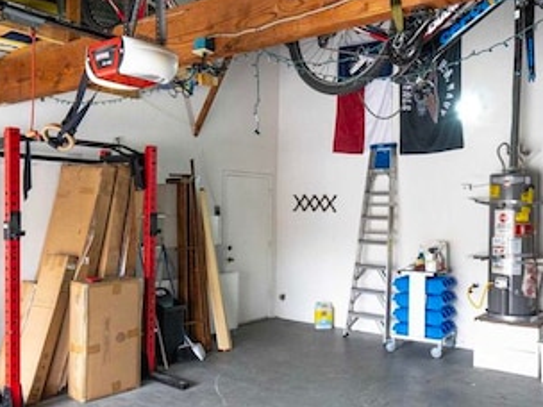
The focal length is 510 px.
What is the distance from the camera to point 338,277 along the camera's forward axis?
6.26 m

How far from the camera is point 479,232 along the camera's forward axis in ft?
16.4

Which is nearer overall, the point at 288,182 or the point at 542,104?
the point at 542,104

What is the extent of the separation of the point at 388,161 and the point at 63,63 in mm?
3308

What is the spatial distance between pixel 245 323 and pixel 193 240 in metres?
1.46

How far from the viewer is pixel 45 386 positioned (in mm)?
4313

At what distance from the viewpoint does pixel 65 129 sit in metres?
3.28

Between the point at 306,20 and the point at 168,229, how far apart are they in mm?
3563

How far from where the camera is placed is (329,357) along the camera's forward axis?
16.5ft

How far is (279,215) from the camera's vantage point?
6906 mm

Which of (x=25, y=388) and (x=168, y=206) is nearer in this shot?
(x=25, y=388)

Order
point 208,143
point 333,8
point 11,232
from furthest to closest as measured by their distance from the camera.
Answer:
point 208,143 → point 11,232 → point 333,8

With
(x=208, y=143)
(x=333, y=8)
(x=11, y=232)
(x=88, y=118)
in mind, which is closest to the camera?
(x=333, y=8)

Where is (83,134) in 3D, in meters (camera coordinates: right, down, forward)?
(-1.69, -0.63, 5.18)

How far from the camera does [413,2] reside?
2239mm

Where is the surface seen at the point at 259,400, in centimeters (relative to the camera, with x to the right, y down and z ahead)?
(-7, 152, 399)

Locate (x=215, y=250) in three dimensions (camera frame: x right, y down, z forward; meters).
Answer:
(-0.60, 0.55, 6.09)

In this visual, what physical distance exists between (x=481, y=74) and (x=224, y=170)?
3108 mm

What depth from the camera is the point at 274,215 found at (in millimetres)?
6891

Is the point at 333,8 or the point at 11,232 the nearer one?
the point at 333,8

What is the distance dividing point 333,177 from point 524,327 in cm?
295

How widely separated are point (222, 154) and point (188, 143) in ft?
1.57

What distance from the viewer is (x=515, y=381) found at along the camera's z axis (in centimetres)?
409
